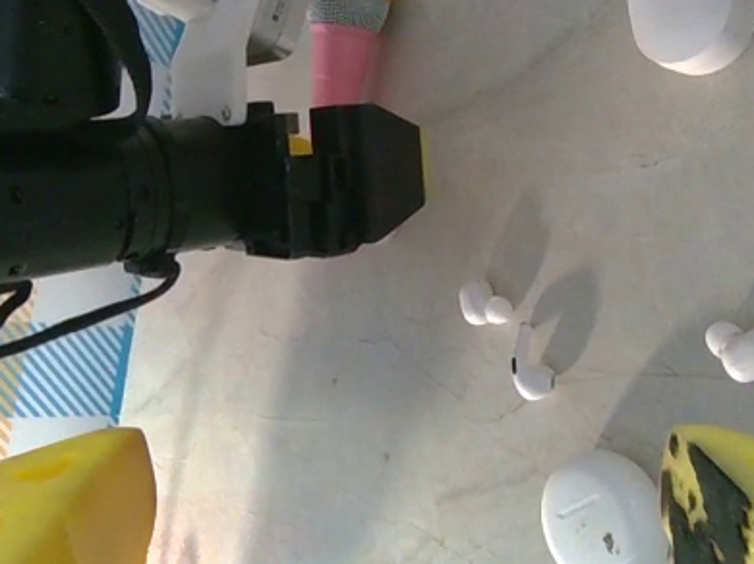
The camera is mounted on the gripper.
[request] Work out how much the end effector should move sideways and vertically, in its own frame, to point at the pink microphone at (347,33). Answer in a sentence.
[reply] It's 2.9 centimeters to the left and 4.1 centimeters down in the gripper's frame.
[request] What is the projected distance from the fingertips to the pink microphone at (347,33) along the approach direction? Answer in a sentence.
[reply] Depth-wise, along the approach, the pink microphone at (347,33) lies in front of the fingers by 34.8 centimeters.
